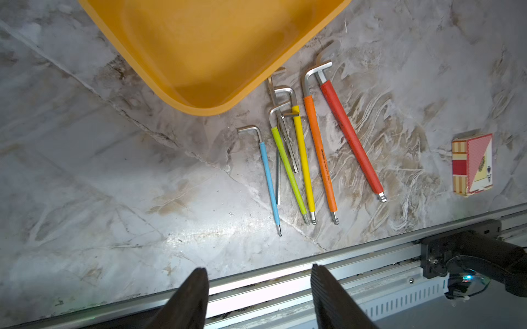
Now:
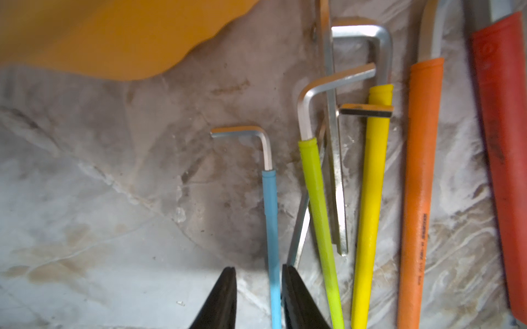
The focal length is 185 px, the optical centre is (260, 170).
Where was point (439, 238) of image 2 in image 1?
[334, 162]
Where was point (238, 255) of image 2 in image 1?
[254, 183]
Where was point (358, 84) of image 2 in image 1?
[288, 107]
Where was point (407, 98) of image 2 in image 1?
[305, 109]
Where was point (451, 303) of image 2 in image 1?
[349, 192]
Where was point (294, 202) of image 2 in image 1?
[273, 155]
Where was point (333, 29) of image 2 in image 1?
[275, 90]
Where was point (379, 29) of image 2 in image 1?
[289, 88]
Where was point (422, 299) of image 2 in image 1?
[336, 192]
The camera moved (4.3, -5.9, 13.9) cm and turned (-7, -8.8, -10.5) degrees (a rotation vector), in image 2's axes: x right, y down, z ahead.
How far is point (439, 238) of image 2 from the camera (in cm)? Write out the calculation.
Same point in image 1: (334, 162)
Lens distortion: small
With the camera's turn undone = (334, 162) rotated by (7, 8.8, 10.5) degrees = (373, 155)
Shift in y = 155 - 238 = -83 px
Pixels from centre = 155 - 170 = -15 px
Depth = (focal length * move down - pixels from centre * move ahead) / shift = (185 * (-5.9) - (-15) * 13.9) / (-83) = (-1091.5 - (-208.5)) / (-83) = -883 / (-83) = 10.6 cm
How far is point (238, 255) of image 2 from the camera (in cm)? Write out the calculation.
Same point in image 1: (254, 183)
Lens distortion: small
With the camera's turn undone = (254, 183) rotated by (7, 8.8, 10.5) degrees = (282, 162)
Shift in y = 162 - 255 = -93 px
Pixels from centre = 162 - 170 = -8 px
Depth = (focal length * move down - pixels from centre * move ahead) / shift = (185 * (-5.9) - (-8) * 13.9) / (-93) = (-1091.5 - (-111.2)) / (-93) = -980.3 / (-93) = 10.5 cm
